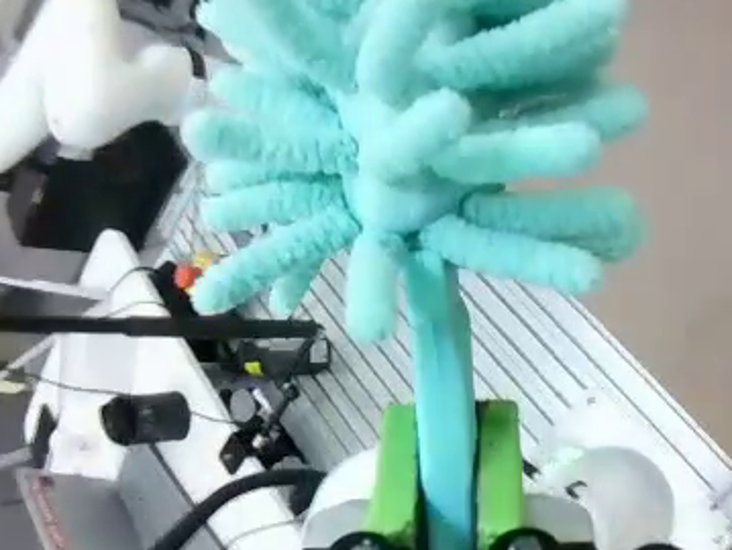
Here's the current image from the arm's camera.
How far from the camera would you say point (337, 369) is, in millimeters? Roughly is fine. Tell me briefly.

Close to 1062 millimeters.

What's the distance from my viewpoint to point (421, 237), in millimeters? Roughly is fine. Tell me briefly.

It's roughly 108 millimeters from the lens.

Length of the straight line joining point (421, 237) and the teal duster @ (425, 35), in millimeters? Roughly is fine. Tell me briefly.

Just about 29 millimeters.

